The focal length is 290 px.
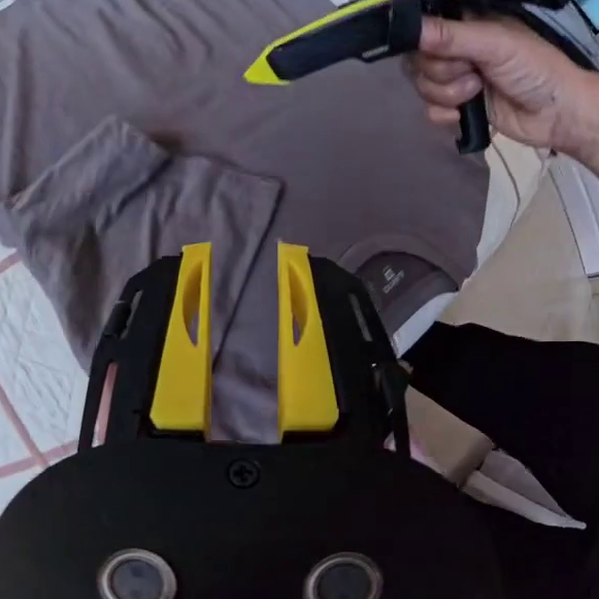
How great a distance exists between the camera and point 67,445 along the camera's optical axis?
1.239 feet

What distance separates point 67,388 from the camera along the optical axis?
0.39 meters

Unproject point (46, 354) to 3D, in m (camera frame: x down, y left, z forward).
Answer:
(0.116, 0.427, 0.374)

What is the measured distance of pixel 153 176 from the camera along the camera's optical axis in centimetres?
44.7

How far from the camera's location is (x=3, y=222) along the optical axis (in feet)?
1.05

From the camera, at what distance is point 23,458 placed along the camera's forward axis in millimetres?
337

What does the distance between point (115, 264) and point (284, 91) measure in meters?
0.55

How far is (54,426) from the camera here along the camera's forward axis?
370 millimetres

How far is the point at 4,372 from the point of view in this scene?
33.7 centimetres

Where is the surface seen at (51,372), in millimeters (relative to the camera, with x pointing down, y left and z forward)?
(149, 418, 375)

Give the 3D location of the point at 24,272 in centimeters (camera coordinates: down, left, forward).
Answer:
(-2.8, 49.0, 36.3)

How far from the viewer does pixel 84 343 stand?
390 millimetres

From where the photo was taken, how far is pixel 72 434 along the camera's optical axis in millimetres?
383

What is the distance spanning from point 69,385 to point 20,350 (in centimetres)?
11.6
